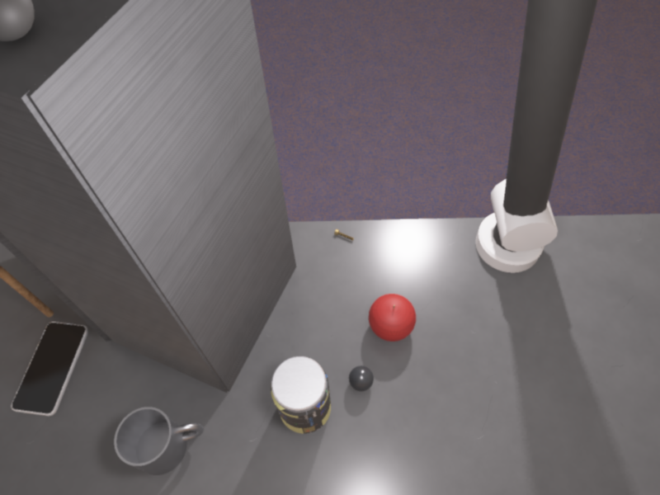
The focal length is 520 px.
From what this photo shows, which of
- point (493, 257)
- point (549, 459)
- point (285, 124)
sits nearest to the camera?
point (549, 459)

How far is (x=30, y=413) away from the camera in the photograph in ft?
2.743

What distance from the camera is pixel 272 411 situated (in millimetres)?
826

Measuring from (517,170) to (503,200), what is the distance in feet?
0.350

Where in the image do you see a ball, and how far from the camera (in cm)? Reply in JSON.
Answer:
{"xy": [360, 378], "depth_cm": 81.0}

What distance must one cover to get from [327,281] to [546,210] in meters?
0.389

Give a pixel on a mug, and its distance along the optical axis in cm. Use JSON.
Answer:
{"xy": [151, 439], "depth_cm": 80.6}

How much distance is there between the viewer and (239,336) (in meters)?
0.802

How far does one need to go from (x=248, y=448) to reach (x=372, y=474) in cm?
19.1

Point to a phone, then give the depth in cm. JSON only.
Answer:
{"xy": [49, 369], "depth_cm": 86.6}

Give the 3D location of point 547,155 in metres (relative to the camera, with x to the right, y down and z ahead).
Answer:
(0.295, -0.125, 0.709)

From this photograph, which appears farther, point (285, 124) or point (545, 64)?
point (285, 124)

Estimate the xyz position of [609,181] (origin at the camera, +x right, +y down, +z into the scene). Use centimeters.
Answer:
(108.6, -25.8, 202.8)

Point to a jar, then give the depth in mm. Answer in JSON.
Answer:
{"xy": [301, 394], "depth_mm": 705}

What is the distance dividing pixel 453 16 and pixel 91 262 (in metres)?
2.511

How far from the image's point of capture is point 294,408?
0.697 m

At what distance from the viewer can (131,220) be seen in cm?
45.2

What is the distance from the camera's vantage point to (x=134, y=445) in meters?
0.790

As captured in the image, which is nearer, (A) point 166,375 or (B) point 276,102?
(A) point 166,375

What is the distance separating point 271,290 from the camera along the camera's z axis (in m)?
0.875

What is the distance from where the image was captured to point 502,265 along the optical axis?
0.926 meters
